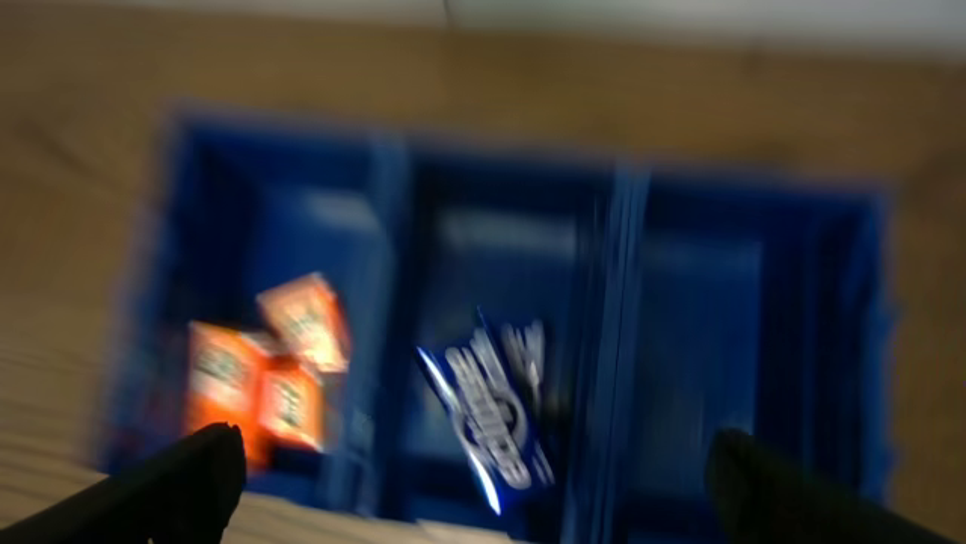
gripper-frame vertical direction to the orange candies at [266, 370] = down
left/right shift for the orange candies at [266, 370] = left 11 centimeters
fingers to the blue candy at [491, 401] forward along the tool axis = 9 centimeters
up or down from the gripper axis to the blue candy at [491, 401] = down
